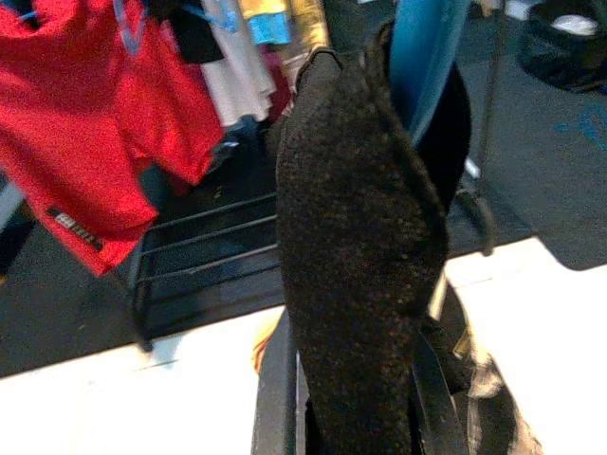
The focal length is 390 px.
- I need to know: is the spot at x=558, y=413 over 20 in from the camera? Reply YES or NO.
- YES
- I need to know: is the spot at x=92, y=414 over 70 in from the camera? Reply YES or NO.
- NO
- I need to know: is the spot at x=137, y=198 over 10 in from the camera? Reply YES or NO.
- YES
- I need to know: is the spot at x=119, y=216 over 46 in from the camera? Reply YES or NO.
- NO
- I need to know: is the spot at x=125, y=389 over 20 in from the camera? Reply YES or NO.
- YES
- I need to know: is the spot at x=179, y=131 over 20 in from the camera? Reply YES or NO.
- YES
